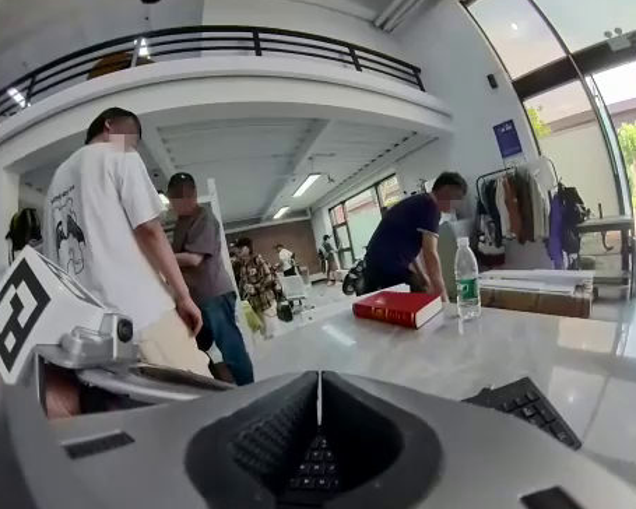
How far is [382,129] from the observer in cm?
302.3

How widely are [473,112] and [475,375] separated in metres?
3.547

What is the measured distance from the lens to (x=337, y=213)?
15.927 feet

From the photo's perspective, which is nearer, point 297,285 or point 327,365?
point 327,365

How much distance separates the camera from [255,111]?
175.9 cm

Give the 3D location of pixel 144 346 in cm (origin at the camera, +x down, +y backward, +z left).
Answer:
(28.8, -53.4, 56.5)

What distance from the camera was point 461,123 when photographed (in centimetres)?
249.7

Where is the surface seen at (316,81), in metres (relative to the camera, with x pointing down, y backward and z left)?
(-1.762, -1.840, 0.016)

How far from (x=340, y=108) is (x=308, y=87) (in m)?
0.387

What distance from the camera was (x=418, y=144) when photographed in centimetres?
323.1

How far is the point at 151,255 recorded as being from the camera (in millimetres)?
629

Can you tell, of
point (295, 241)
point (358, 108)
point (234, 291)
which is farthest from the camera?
point (295, 241)

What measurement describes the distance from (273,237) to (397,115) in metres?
3.526

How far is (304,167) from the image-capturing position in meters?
3.757

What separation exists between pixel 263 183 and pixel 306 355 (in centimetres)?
417.9

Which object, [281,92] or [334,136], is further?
[334,136]

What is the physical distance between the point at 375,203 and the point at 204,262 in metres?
4.195

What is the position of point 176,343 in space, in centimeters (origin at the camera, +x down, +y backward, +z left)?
(31.2, -63.7, 50.9)

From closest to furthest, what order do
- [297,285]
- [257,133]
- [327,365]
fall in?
[327,365] < [257,133] < [297,285]

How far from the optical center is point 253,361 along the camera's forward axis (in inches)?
22.28

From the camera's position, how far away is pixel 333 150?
11.363 feet

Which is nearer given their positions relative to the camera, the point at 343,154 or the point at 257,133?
the point at 257,133

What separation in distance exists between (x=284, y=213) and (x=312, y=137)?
2437 millimetres
